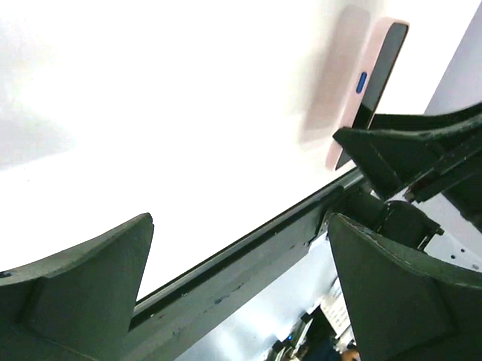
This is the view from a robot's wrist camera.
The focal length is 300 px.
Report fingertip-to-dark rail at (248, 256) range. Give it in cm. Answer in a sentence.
The distance separating the dark rail at (248, 256) from the fingertips is 24.6 centimetres.
